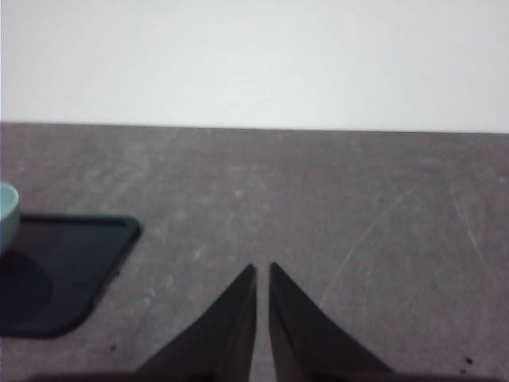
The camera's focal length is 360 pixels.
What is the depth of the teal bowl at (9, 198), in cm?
36.6
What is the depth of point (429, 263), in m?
0.366
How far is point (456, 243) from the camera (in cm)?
39.8
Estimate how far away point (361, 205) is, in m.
0.468
